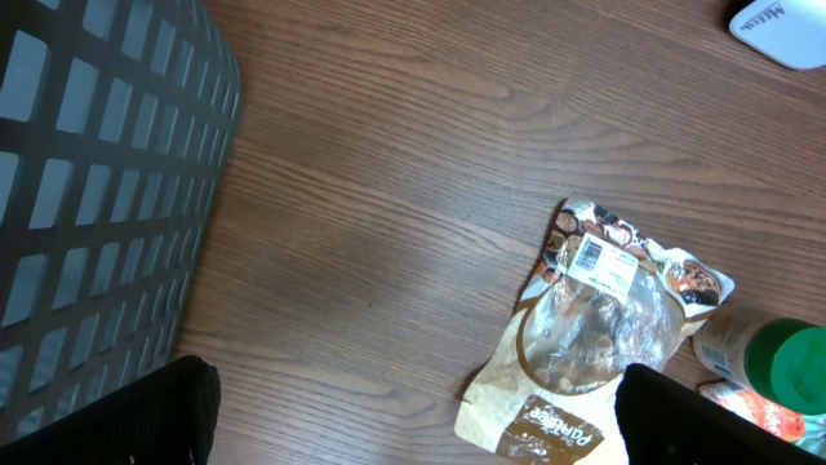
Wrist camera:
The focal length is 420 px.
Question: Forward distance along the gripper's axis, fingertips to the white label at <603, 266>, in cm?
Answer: 22.9 centimeters.

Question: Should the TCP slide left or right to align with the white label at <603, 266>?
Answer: Right.

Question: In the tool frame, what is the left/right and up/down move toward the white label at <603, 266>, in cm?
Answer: Right by 15.6 centimeters, then down by 10.5 centimeters.

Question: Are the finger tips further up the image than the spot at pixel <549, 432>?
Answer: Yes.

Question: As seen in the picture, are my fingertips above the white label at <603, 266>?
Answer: No.

